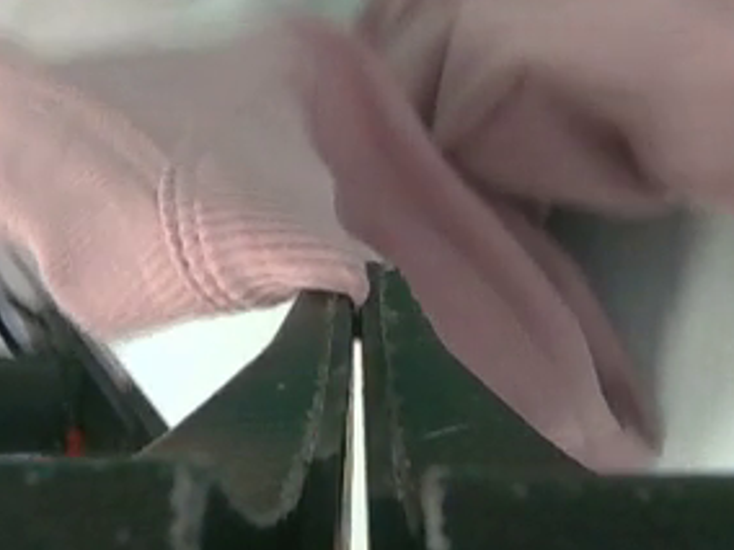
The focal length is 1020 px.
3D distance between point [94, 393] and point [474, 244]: 43.1 centimetres
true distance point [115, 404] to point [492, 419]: 52.2 centimetres
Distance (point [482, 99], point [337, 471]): 19.8 centimetres
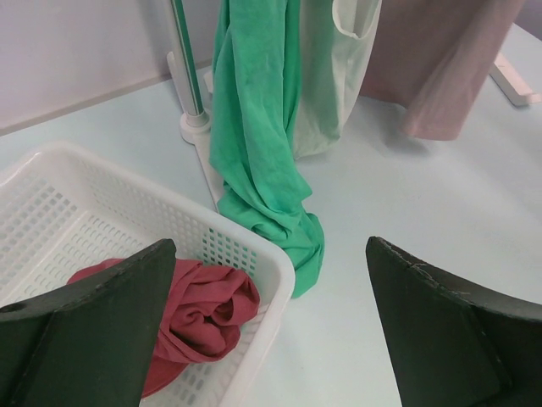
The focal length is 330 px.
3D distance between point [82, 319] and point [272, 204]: 30.5 centimetres
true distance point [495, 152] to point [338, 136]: 28.4 centimetres
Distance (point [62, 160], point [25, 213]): 7.5 centimetres
